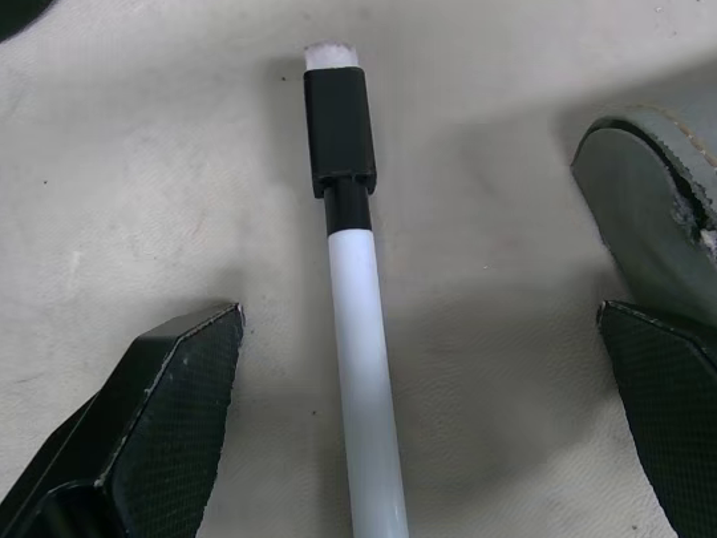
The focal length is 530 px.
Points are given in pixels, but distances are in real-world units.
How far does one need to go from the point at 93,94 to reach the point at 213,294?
5.7cm

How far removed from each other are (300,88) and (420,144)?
0.101ft

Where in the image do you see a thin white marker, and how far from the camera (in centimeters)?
(355, 302), 9.5 centimeters

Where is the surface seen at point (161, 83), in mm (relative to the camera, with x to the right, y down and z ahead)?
(-46, -43, 123)

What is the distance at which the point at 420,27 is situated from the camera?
0.411 ft

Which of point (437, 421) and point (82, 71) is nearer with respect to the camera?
point (437, 421)

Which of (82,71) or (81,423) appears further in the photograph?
(82,71)

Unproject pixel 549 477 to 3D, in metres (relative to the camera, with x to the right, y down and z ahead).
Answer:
(0.035, 0.039, 0.095)

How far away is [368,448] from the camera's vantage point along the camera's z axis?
9.0cm

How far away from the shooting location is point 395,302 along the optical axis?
104mm

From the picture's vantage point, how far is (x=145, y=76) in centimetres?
12.3

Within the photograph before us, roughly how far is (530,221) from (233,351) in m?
0.065

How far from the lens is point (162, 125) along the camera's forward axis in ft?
0.391

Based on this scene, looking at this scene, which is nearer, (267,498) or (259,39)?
(267,498)

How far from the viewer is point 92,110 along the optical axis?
0.396 feet

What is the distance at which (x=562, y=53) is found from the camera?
12.3 centimetres

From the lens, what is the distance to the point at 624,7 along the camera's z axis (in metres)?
0.126

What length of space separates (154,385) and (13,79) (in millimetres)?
98
